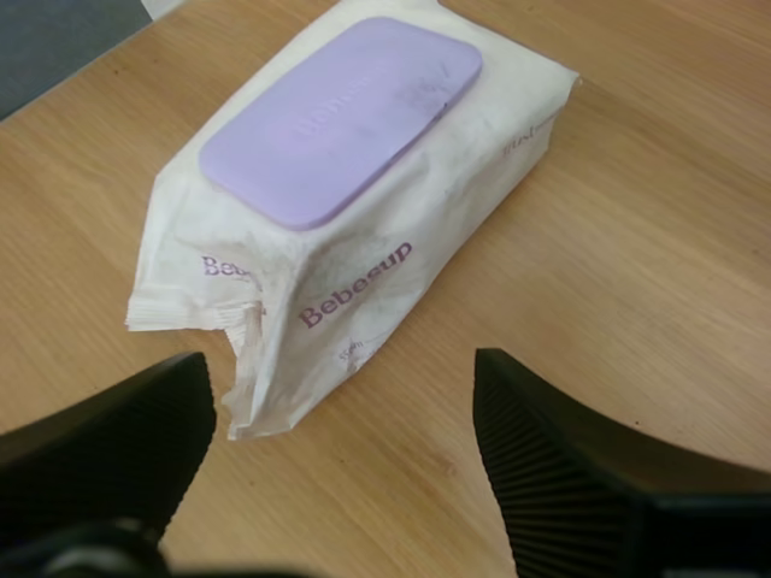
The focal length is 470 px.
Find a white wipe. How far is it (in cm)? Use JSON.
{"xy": [306, 301], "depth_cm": 16.8}
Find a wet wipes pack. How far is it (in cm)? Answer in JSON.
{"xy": [311, 211], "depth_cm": 15.6}
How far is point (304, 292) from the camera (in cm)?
16.5
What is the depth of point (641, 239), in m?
0.242
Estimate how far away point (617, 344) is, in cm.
22.0
